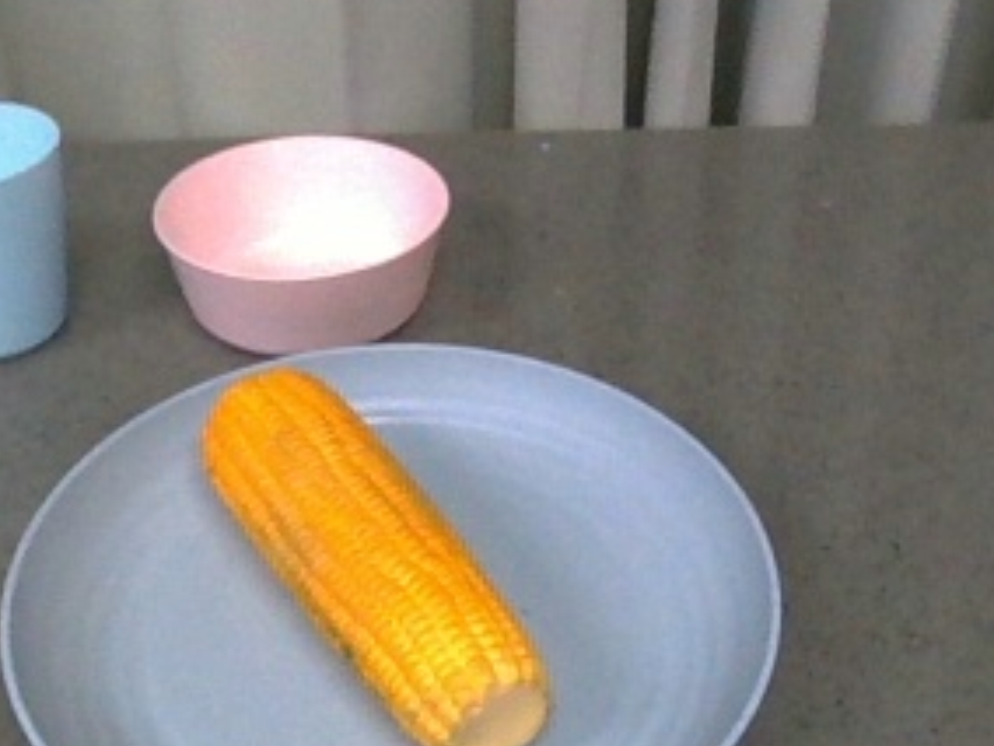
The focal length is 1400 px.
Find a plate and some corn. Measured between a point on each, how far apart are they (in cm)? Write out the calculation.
Plate: pixel (194, 709), depth ≈ 39.4 cm
Corn: pixel (309, 478), depth ≈ 40.9 cm
Offset across the image ≈ 7.1 cm
Depth offset = 40.9 - 39.4 = 1.5 cm
Straight-line distance = √(offset across the image² + depth offset²) = √(7.1² + 1.5²) = 7.3 cm
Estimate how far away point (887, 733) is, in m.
0.390
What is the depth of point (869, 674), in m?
0.409
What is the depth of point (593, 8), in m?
0.681
